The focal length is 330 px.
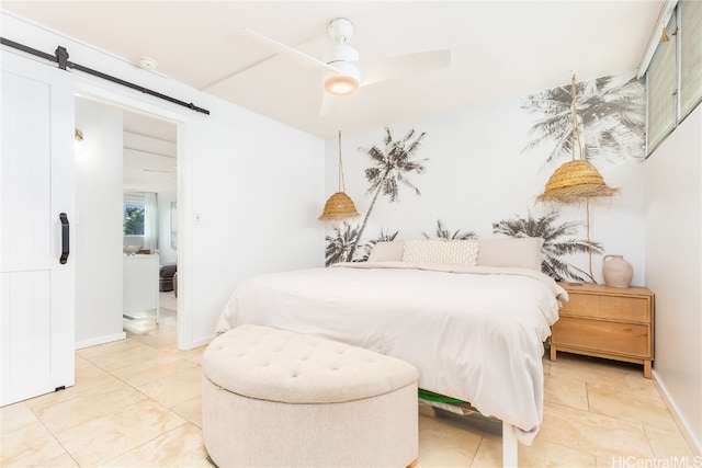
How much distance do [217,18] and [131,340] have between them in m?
3.01

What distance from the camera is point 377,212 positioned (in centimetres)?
420

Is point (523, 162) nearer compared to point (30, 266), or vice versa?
point (30, 266)

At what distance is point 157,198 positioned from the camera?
860cm

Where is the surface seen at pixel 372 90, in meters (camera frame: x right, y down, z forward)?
(0.20, -1.35, 3.14)

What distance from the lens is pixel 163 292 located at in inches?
253

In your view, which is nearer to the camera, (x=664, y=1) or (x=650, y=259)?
(x=664, y=1)

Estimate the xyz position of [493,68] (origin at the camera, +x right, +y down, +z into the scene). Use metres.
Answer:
(1.16, -1.35, 2.72)

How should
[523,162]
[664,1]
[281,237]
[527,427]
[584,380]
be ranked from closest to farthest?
1. [527,427]
2. [664,1]
3. [584,380]
4. [523,162]
5. [281,237]

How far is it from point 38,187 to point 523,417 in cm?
293

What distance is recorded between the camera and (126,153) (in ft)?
16.3

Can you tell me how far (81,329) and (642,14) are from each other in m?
4.95

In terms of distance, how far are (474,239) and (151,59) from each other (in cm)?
327

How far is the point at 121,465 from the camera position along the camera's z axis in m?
1.46

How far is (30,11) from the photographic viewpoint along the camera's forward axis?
6.66ft

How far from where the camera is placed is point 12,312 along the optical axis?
2.01m

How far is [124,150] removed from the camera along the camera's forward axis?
481 centimetres

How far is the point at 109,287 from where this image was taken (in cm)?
333

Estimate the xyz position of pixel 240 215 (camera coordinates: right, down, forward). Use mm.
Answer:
(-1152, -195, 3500)

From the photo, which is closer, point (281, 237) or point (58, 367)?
point (58, 367)

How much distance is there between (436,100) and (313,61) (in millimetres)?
1950

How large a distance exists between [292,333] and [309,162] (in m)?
3.01

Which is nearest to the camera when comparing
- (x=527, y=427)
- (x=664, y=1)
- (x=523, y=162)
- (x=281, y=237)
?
(x=527, y=427)
